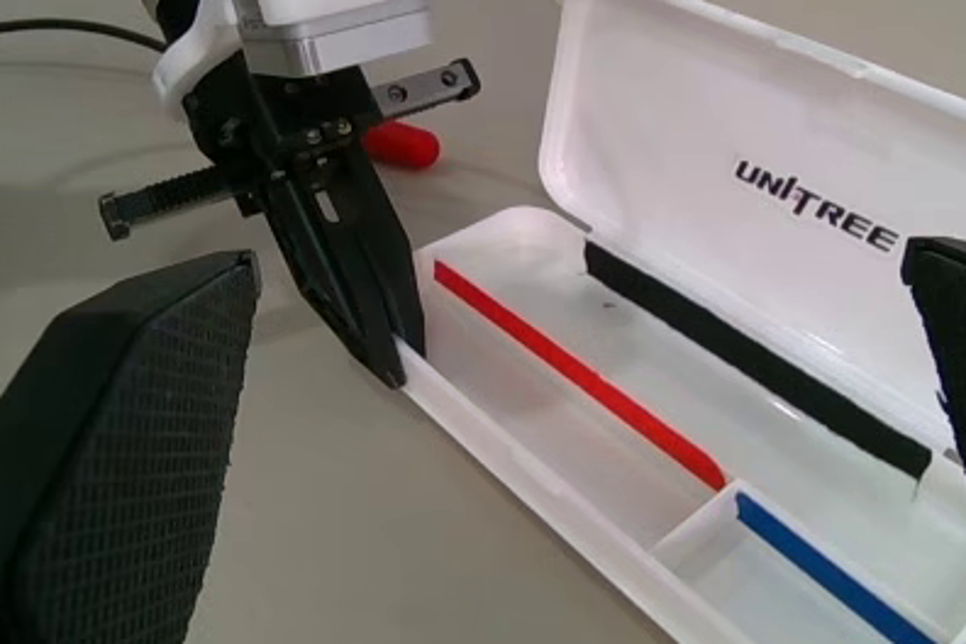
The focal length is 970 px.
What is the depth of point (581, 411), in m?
0.314
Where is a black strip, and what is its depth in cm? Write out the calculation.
Position in the image: (640, 289)
Edges: (587, 255), (925, 468)
Span in pixels = √((925 - 587)² + (468 - 255)²) = 400 px
Real span ≈ 14.1 cm
Distance from the camera = focal length · real span / span in pixels = 970 · 14.1 / 400 = 34.2 cm
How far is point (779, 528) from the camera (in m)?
0.271
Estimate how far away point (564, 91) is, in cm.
36.6
